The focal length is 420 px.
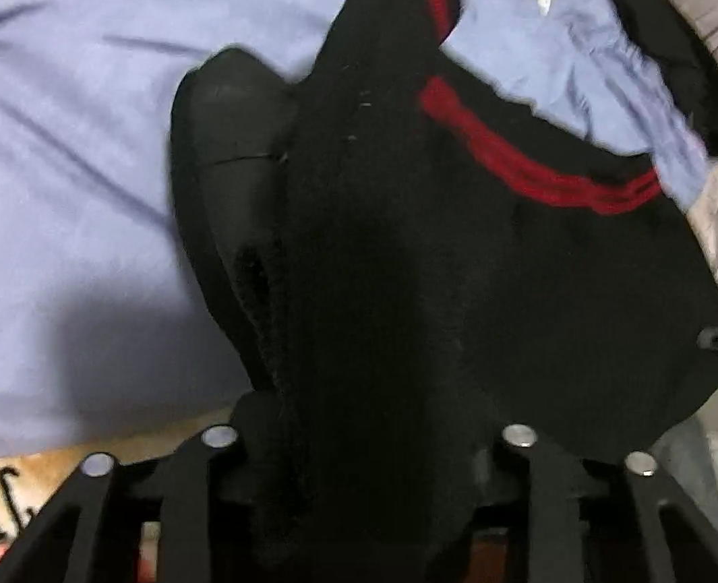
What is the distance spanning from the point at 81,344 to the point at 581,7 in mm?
951

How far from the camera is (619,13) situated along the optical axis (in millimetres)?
622

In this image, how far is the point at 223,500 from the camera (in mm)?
69

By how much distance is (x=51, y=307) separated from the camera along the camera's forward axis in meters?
0.158

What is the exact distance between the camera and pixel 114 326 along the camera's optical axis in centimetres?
17.7

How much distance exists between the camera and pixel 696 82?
24.58 inches

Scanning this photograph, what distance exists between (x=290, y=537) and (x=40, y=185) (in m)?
0.193

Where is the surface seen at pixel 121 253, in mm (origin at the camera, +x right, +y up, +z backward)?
(-116, 17, -178)

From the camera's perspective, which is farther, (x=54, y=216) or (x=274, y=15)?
(x=274, y=15)

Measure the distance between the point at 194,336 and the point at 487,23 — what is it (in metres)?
0.495

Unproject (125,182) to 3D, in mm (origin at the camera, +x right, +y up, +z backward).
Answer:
(-117, 52, -179)

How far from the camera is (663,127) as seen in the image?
1.976 ft

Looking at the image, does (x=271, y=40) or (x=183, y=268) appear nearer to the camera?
(x=183, y=268)

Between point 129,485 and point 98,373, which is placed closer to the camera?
point 129,485

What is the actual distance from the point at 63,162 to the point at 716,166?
1208 millimetres

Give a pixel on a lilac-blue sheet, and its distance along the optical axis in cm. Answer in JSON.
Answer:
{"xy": [34, 97], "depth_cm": 14.9}

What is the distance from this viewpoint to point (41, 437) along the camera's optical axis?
0.162 meters

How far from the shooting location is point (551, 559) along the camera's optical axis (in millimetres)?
50
